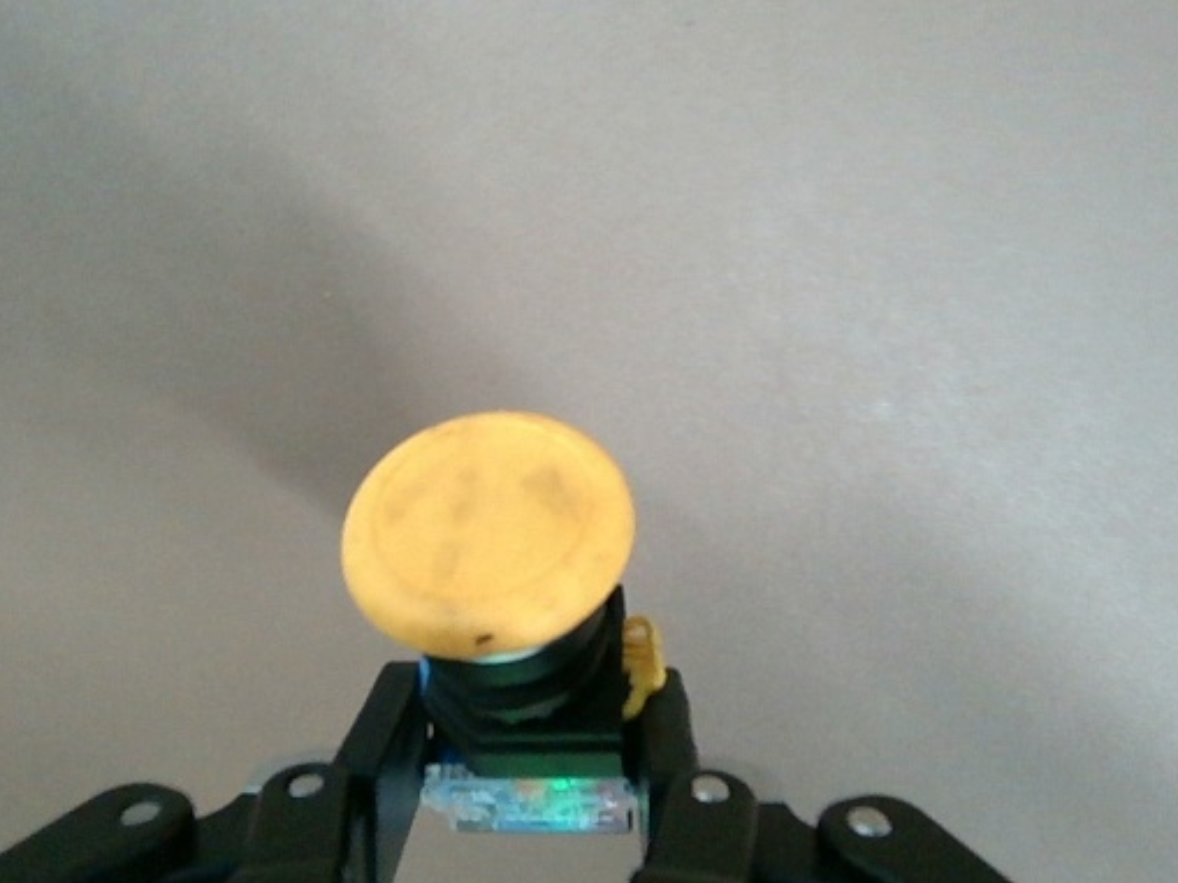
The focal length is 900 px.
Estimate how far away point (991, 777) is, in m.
0.285
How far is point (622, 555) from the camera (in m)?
0.115
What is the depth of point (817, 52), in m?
0.227
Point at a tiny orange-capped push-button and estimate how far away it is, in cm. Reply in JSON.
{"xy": [490, 531], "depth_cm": 11.2}
